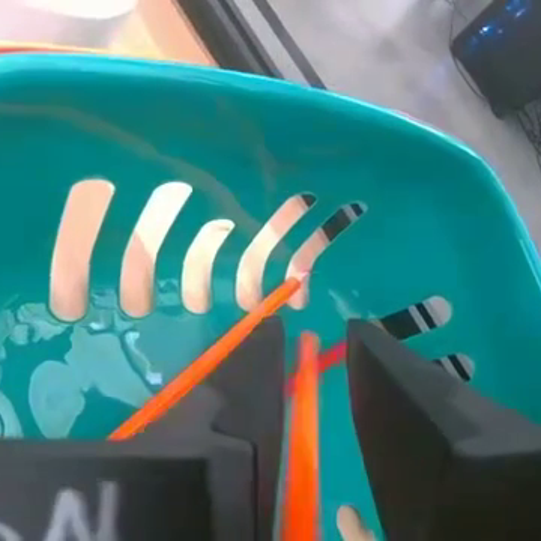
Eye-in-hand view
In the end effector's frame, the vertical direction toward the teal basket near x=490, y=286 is down.
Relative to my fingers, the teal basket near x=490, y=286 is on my right.
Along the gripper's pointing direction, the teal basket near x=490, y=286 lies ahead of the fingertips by 94 millimetres.
